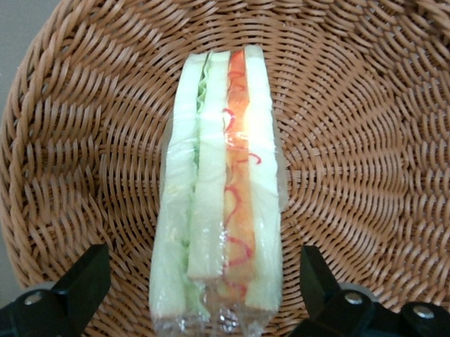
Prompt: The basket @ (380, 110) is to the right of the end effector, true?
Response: Yes.

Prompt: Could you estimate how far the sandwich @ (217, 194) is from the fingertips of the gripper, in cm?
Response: 4.7

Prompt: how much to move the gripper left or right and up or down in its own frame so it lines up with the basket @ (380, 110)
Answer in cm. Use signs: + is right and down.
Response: 11.6, -6.7

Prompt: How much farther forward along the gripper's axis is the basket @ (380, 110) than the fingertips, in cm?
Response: 7.3

